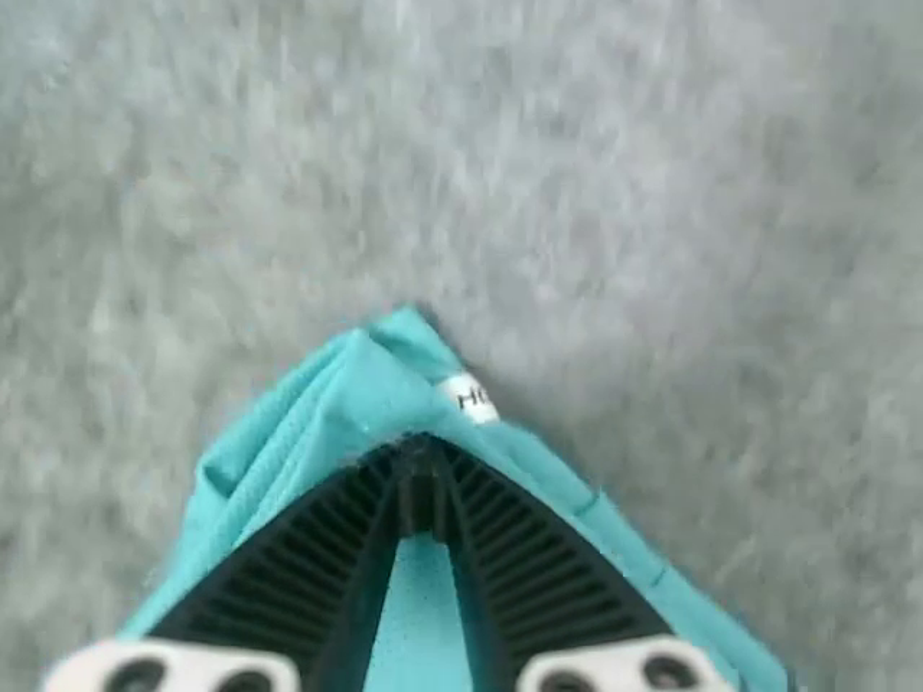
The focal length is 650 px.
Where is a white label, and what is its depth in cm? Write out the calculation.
Position in the image: (469, 397)
Edges: (450, 376), (495, 421)
Span in the image = √((495 − 450)² + (421 − 376)²) = 64 px
Actual span ≈ 1.2 cm
Distance from the camera = focal length × actual span ÷ span in the image = 650 × 1.2 ÷ 64 = 12.2 cm
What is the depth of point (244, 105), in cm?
11.0
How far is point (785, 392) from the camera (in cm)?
13.1
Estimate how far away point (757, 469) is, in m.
0.133
